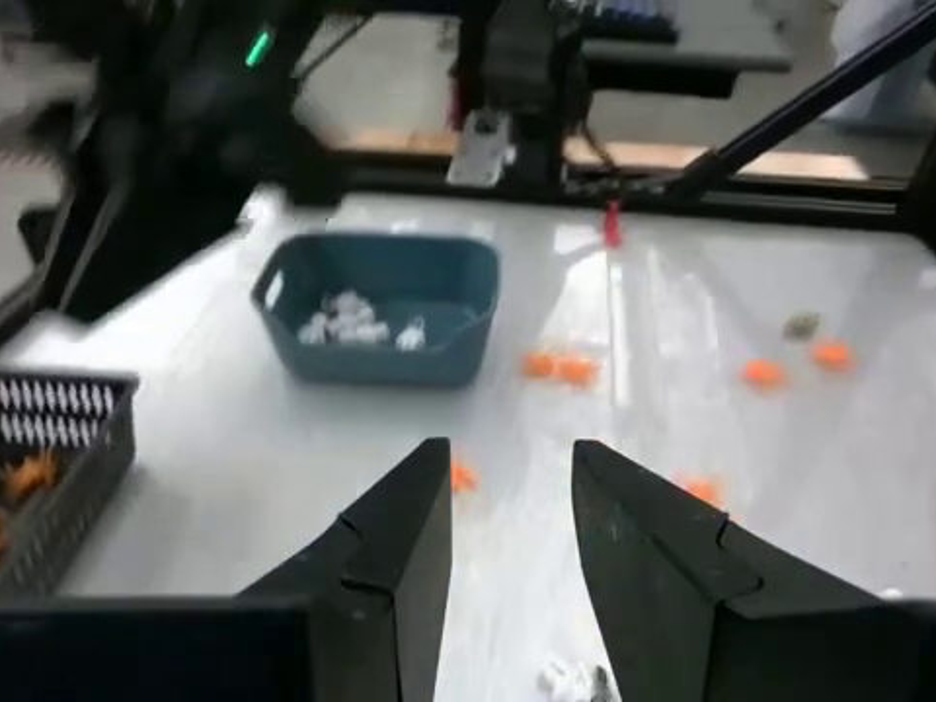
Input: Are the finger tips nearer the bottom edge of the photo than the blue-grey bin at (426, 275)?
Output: yes
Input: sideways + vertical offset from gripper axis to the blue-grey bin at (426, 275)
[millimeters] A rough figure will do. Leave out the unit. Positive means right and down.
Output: [-33, +47]
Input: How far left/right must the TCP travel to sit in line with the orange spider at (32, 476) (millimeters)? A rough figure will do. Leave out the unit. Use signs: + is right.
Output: -245
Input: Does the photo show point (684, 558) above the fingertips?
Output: no
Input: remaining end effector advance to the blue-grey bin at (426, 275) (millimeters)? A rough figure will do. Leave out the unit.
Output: 358
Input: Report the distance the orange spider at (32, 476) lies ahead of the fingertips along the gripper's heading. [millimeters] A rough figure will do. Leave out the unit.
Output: 205
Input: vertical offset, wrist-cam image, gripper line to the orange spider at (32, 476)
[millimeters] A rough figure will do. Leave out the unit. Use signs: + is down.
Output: +125
